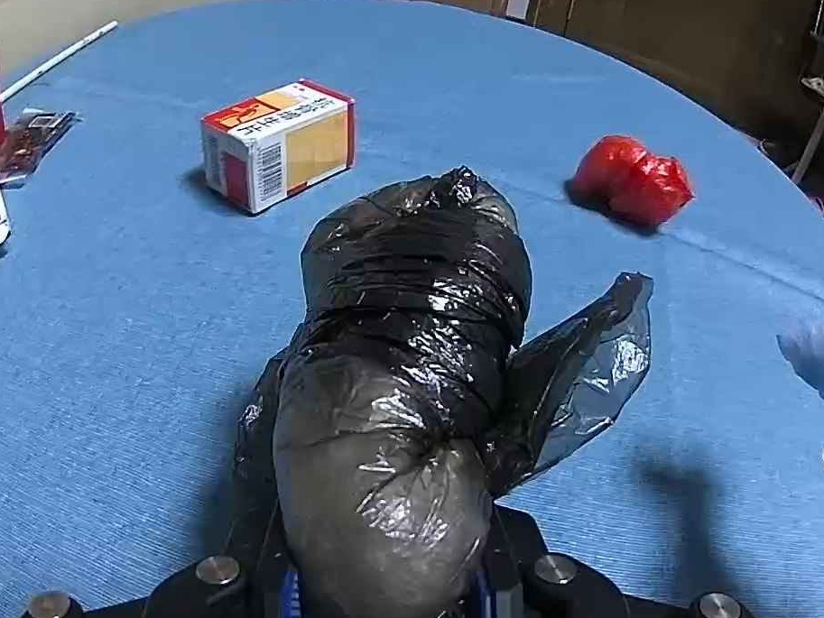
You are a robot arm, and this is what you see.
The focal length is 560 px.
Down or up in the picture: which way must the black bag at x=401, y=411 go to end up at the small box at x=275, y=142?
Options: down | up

up

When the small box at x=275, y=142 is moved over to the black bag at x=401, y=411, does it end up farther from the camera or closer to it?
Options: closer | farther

closer

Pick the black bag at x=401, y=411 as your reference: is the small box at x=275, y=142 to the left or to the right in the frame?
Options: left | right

left

